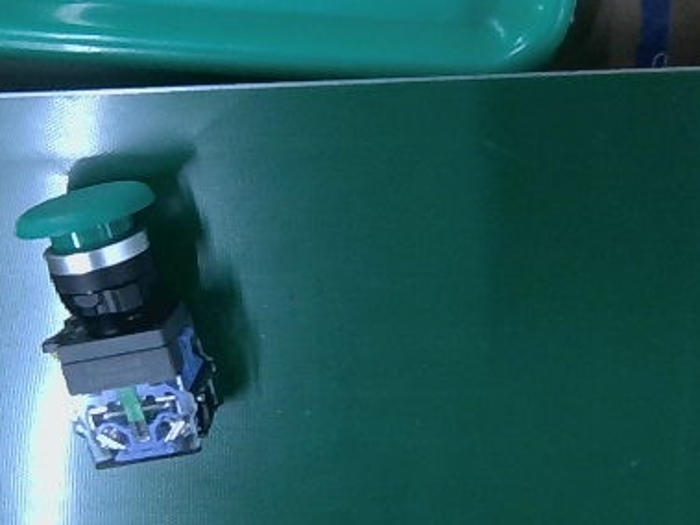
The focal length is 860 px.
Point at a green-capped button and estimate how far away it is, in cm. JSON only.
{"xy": [89, 217], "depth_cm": 22.6}
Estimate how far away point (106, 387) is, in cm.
24.1
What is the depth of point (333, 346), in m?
0.259
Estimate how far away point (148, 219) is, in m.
0.253
